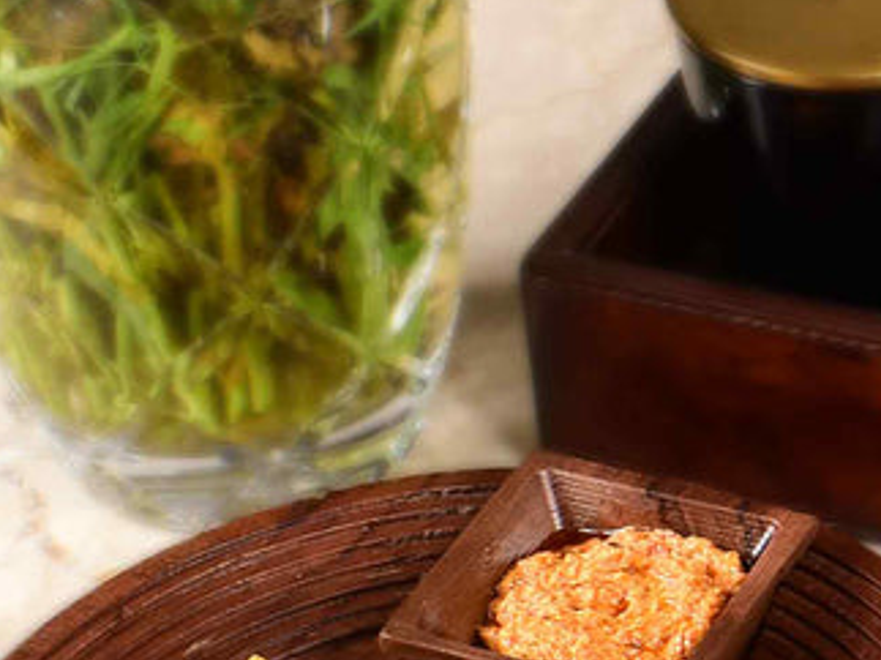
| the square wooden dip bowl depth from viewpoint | 107.7 centimeters. |
